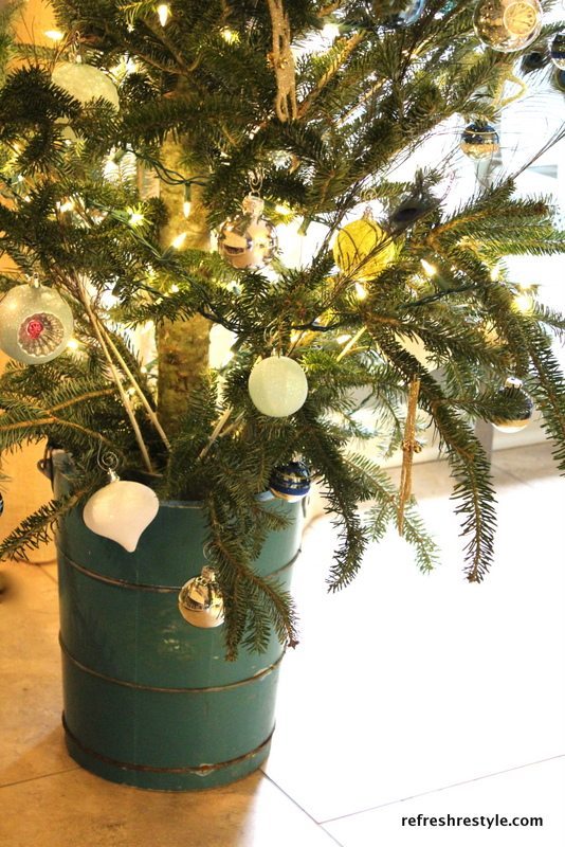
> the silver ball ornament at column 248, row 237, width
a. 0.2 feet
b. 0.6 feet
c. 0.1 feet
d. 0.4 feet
a
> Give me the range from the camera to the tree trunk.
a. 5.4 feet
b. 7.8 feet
b
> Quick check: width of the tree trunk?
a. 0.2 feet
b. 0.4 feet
a
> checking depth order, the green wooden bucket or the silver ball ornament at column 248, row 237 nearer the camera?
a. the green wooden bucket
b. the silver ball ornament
b
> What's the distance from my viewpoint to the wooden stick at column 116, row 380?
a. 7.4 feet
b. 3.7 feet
a
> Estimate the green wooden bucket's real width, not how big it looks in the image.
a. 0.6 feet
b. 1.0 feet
b
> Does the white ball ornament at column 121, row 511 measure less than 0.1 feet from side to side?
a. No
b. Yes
a
